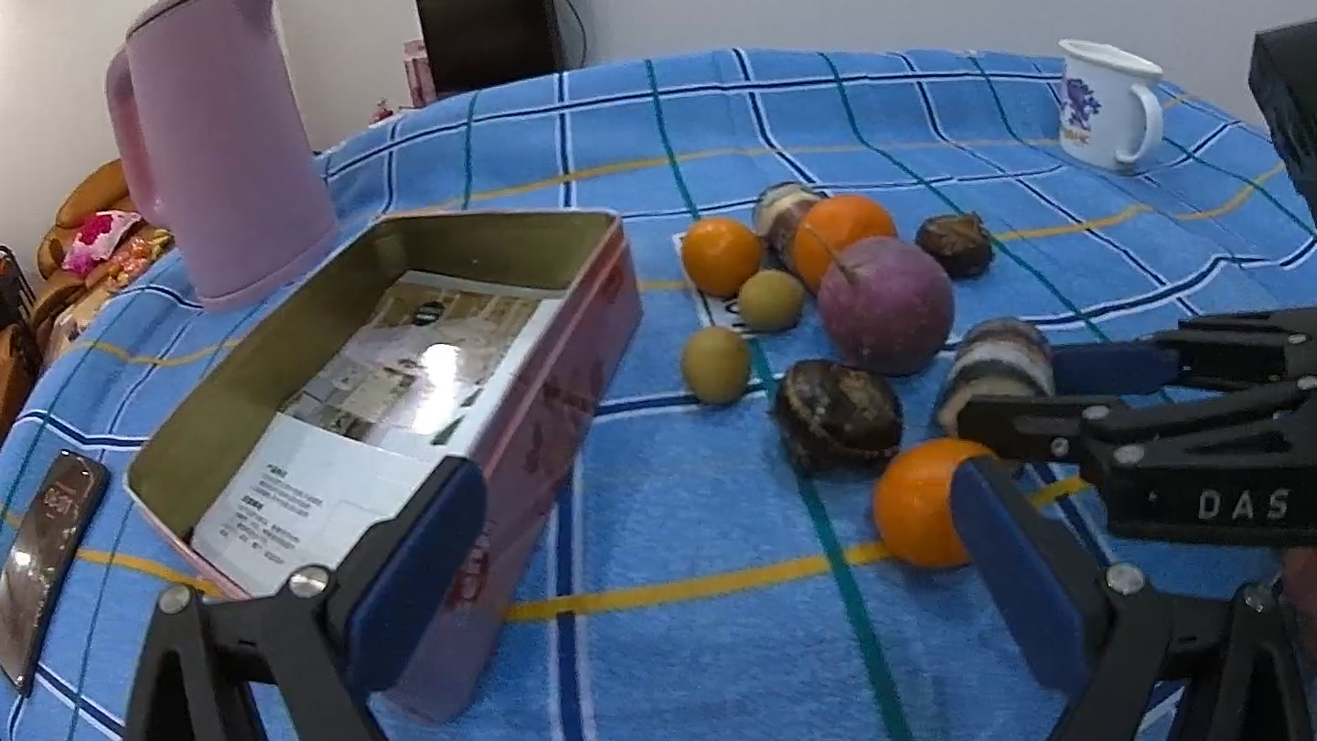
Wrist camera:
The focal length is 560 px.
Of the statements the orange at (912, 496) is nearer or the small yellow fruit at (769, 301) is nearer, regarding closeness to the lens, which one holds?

The orange is nearer

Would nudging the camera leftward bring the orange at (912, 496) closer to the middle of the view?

No

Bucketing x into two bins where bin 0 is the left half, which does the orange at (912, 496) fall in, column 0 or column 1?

Column 1

